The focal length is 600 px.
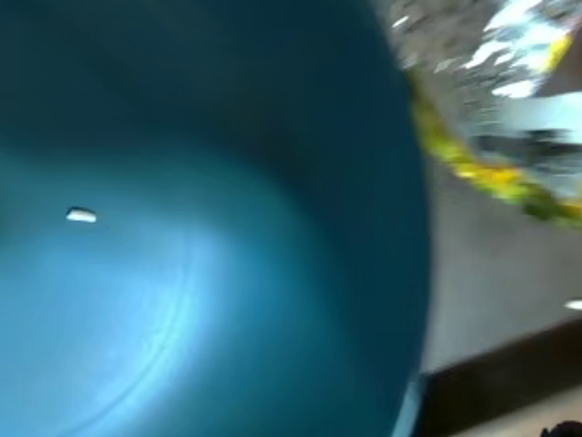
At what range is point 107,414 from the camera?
0.478 ft

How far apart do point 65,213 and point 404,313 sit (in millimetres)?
79

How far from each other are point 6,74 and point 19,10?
14mm

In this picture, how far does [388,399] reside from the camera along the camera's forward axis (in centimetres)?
11.1

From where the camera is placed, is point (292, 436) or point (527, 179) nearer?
point (527, 179)

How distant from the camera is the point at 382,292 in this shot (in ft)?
0.36

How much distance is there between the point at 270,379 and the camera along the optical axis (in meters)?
0.13

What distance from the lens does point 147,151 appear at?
133 millimetres

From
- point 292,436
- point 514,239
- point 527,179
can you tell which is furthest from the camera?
point 514,239

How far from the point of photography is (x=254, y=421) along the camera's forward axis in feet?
0.43

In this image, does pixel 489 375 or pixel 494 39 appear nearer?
pixel 494 39

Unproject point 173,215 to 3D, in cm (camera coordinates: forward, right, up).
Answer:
(13.7, -2.7, 0.1)

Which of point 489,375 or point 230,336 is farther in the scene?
point 489,375

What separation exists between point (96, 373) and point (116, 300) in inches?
0.79

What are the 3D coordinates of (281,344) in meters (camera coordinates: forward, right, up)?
(0.131, -0.002, -0.028)

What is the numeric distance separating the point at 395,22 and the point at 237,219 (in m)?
0.05

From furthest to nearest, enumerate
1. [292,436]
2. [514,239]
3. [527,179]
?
[514,239], [292,436], [527,179]

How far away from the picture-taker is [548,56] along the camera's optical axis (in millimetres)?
134

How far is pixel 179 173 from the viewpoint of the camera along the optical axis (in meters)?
0.13

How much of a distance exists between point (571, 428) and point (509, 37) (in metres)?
0.08

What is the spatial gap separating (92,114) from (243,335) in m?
0.06

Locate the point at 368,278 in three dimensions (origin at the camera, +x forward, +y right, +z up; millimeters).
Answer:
(114, 14, -11)

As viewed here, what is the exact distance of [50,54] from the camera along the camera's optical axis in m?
0.13
